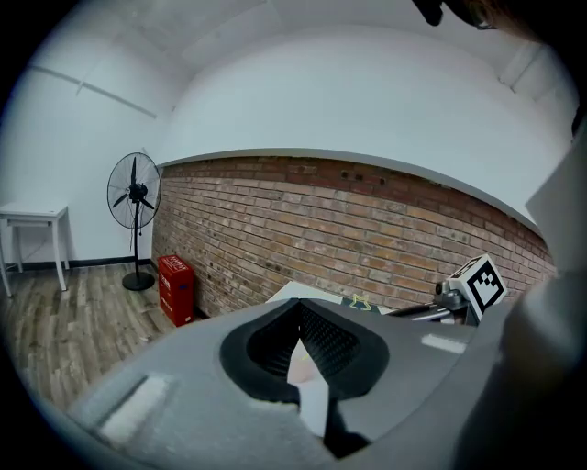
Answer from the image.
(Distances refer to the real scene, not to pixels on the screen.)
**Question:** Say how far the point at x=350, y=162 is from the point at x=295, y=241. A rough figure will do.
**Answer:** approx. 20 in

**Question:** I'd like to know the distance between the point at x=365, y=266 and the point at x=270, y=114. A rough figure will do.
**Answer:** approx. 39 in

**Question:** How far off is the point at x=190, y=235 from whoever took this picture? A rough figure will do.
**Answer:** approx. 42 in

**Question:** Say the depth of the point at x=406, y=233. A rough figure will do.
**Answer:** approx. 22 in

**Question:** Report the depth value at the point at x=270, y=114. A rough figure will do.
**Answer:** approx. 26 in

